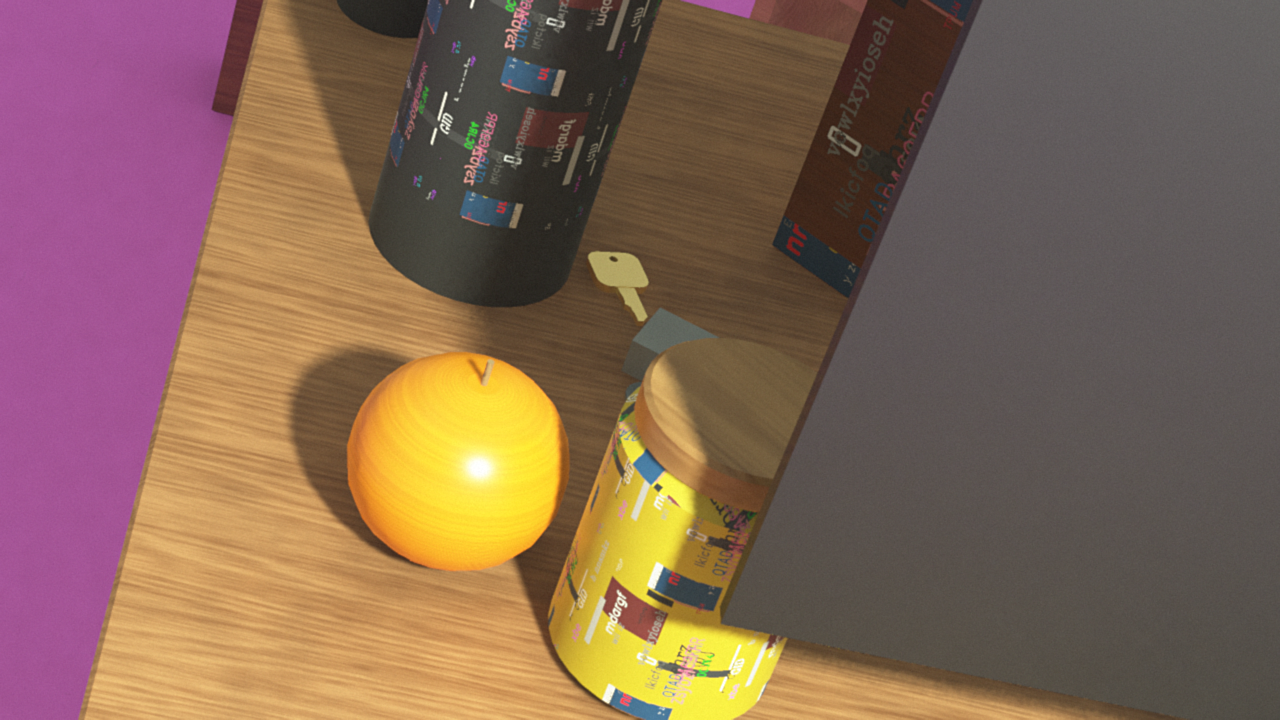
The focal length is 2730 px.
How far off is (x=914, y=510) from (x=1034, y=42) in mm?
169

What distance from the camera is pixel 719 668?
93.3cm

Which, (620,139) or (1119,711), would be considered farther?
(620,139)

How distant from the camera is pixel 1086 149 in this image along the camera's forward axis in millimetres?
760

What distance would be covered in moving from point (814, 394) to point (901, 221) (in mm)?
68

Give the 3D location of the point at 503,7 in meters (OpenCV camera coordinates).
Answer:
(-0.052, -0.134, 1.035)

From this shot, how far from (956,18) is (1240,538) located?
0.332m

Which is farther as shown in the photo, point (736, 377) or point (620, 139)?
point (620, 139)

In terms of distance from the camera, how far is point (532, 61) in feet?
3.426

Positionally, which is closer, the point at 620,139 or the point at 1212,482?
the point at 1212,482

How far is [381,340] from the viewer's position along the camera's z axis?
1.079 meters

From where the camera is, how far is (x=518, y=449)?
3.102 ft

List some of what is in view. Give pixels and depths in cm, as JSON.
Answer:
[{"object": "key", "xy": [620, 280], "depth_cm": 115.1}]

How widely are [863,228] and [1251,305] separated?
394mm

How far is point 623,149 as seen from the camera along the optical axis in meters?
1.239

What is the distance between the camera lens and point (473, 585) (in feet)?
3.226

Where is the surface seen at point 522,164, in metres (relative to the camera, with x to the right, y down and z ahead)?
(-0.046, -0.077, 1.073)

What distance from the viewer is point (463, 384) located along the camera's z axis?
95.2 cm
